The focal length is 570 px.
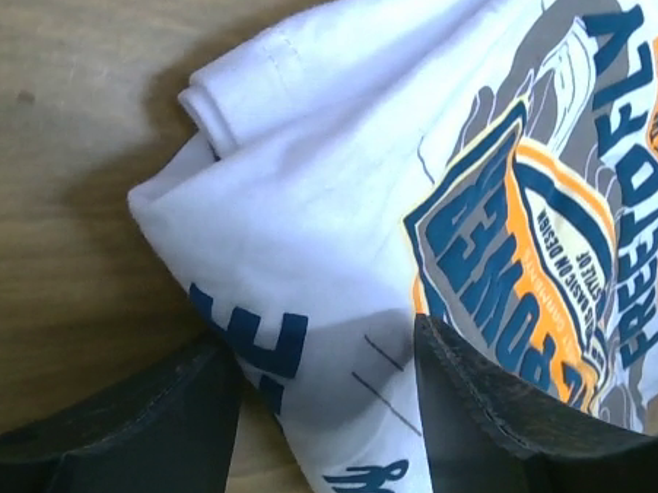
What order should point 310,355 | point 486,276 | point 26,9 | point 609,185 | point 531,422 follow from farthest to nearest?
point 609,185
point 486,276
point 310,355
point 26,9
point 531,422

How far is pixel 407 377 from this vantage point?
15.0cm

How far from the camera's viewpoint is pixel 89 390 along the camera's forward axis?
5.20 inches

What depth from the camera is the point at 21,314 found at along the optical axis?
120 millimetres

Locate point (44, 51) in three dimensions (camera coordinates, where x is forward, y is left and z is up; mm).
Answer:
(114, 55, 38)

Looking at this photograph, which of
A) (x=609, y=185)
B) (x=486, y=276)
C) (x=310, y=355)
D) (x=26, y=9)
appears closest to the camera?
(x=26, y=9)

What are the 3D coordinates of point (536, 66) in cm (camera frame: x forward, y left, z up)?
(17.0, -6.2, 5.4)

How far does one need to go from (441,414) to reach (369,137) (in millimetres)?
64

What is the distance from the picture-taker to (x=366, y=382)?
0.469 ft

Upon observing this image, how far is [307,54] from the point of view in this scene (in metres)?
0.130

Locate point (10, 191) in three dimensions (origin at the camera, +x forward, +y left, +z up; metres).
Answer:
(0.115, 0.063, 0.011)

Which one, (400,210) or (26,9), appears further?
(400,210)

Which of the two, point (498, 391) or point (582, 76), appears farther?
point (582, 76)

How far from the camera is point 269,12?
0.141 m

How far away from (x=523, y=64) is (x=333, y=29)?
0.064 metres

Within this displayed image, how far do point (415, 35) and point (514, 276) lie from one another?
0.289ft

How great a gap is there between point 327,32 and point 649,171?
15.8 cm

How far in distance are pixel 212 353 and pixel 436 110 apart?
0.263 feet

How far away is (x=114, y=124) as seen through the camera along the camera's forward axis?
4.89 inches

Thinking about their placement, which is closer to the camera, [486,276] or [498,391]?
[498,391]

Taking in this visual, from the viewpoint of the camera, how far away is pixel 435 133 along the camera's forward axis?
0.145 m

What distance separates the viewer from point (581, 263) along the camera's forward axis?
212mm

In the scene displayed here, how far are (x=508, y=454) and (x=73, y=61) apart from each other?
0.358ft
